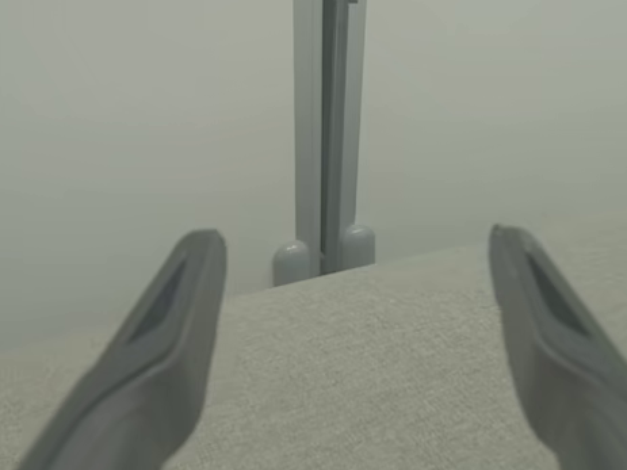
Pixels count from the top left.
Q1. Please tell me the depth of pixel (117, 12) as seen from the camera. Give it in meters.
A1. 0.525

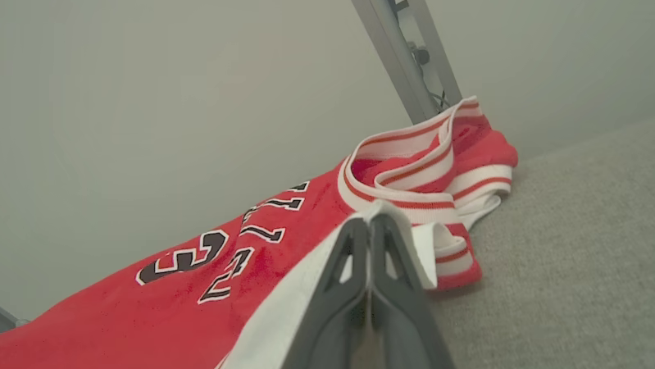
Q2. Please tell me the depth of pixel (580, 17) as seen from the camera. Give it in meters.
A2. 0.402

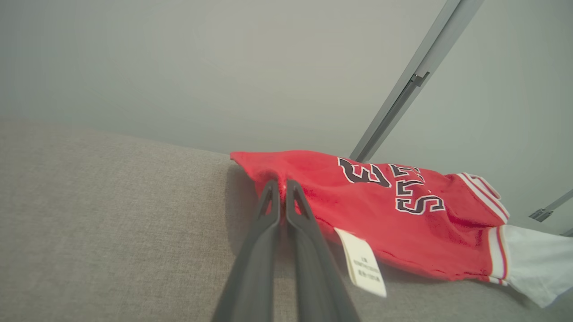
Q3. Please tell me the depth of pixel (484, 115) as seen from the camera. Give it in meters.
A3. 0.521

